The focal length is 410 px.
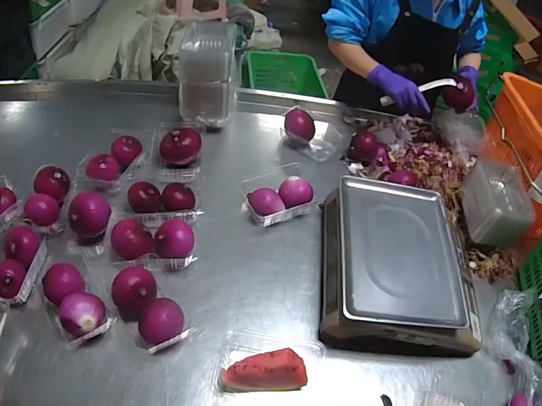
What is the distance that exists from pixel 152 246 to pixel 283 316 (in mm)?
289

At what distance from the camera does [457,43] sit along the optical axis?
3.447 feet

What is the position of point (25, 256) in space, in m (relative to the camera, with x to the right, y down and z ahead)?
(-0.482, 0.094, 0.685)

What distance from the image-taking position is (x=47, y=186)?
80.4 centimetres

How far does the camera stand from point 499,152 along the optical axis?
3.478 feet

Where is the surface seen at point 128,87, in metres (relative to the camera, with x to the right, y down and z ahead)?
(-0.434, -0.362, 1.162)

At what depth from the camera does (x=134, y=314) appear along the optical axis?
680mm

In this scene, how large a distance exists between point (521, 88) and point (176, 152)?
3.409ft

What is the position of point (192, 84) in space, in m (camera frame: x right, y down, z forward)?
(-0.197, -0.305, 0.992)

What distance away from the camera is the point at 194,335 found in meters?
0.698

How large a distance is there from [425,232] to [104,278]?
0.640 metres

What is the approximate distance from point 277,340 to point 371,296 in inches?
7.41

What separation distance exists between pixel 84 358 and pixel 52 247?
260mm

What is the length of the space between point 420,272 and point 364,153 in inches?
16.25

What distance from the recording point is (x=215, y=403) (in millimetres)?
631

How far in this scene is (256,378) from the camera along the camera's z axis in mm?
607

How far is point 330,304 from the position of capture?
2.380ft

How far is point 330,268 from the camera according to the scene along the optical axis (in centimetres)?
76.2
